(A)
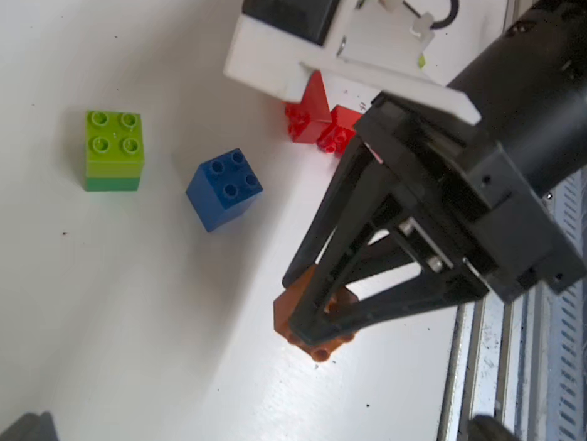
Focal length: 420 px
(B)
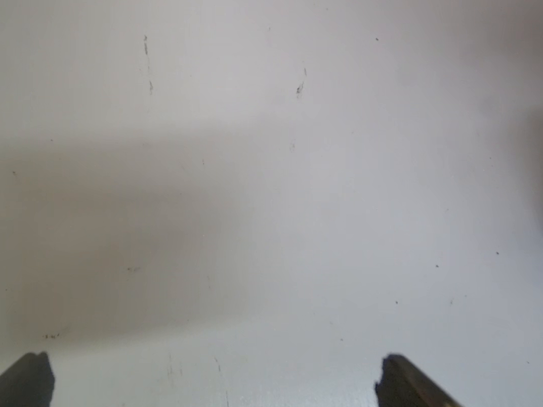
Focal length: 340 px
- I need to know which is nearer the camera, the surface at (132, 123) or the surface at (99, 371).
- The surface at (99, 371)
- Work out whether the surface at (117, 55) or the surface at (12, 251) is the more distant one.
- The surface at (117, 55)
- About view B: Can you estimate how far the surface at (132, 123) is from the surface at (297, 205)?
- 0.103 m
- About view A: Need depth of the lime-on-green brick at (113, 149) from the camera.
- 0.230 m
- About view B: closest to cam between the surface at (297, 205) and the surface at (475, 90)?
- The surface at (297, 205)
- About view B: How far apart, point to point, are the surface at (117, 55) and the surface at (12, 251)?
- 0.114 m
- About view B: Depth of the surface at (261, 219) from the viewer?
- 0.192 m
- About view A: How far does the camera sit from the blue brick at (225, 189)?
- 0.253 m
